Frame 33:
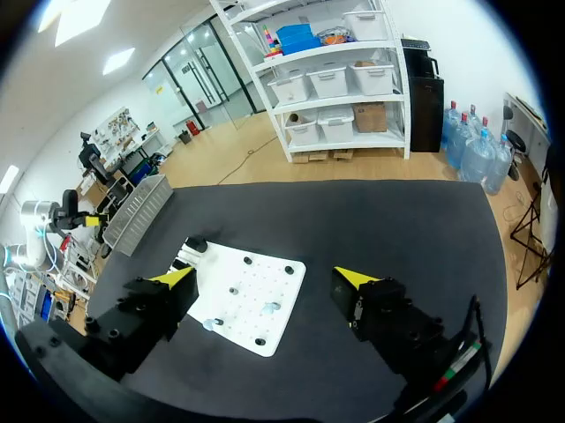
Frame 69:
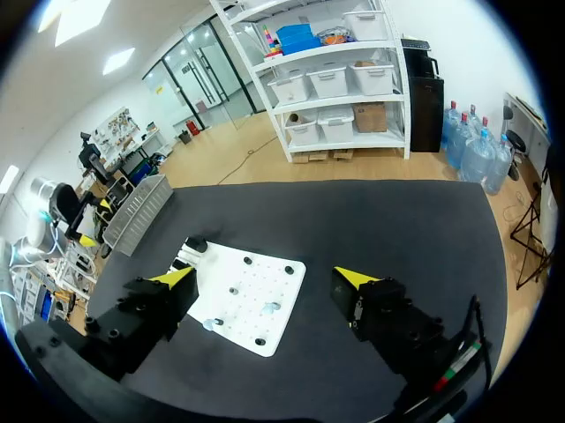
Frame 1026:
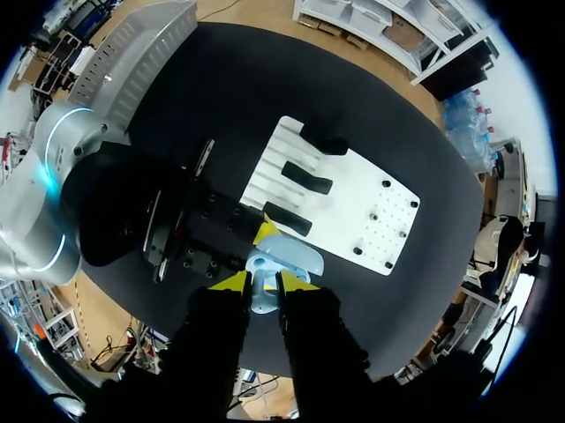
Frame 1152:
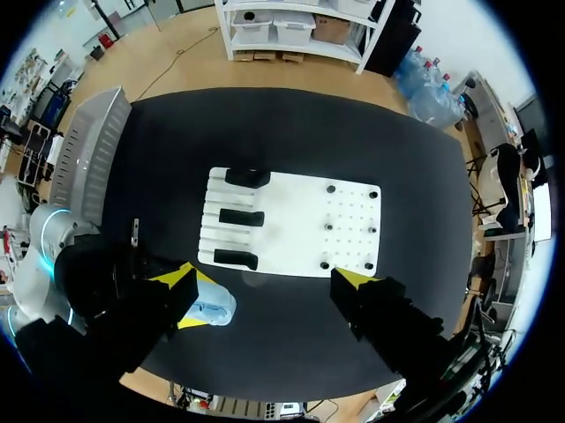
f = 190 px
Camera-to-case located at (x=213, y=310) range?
127 millimeters.

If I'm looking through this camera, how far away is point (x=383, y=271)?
275 millimeters.

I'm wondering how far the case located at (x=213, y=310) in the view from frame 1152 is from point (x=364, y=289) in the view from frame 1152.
115 millimeters.

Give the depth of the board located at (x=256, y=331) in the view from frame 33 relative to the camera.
229 millimeters.

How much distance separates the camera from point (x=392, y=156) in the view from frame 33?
1352 millimeters.

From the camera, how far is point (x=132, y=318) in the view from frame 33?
44 millimeters.

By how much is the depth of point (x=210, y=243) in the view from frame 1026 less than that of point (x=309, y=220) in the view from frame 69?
68 millimeters.

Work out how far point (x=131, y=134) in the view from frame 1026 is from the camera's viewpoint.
252 millimeters.

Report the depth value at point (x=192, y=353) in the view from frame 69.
229 millimeters.

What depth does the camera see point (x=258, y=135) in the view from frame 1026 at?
264 millimeters.

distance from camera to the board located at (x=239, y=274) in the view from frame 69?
310 millimeters.

